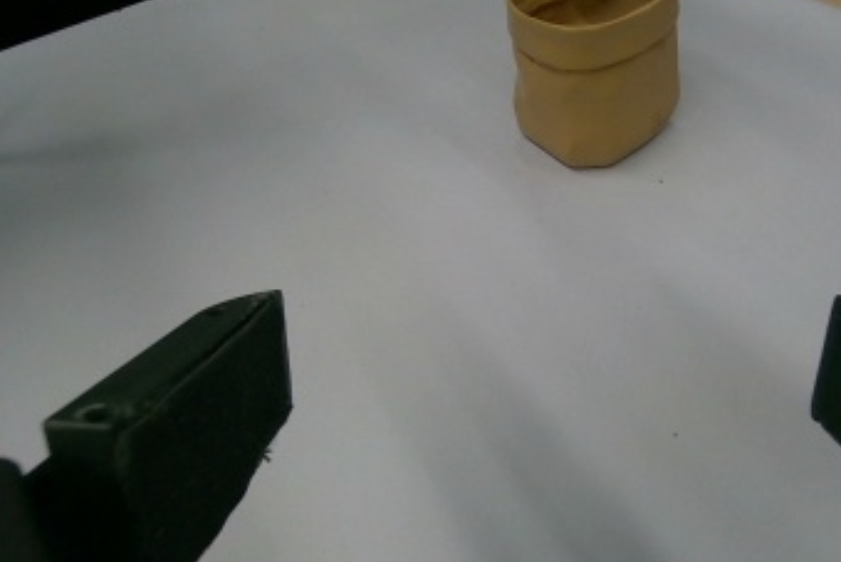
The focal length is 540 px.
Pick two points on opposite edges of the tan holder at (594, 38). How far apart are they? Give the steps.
True size ≈ 7.7 cm
Edges: (519, 70), (677, 66)
Apparent size = √((677 − 519)² + (70 − 66)²) = 158 px
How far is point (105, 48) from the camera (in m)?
0.427
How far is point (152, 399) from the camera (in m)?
0.060
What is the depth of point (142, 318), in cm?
25.1
